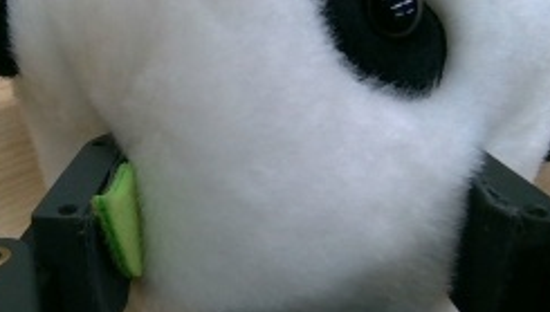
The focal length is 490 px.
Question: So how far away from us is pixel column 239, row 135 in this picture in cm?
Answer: 8.0 cm

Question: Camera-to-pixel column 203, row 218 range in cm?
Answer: 8.4 cm

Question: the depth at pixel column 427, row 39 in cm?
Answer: 9.0 cm

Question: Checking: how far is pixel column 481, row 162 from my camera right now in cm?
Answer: 8.6 cm

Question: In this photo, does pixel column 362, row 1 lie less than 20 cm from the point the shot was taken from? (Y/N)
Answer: Y

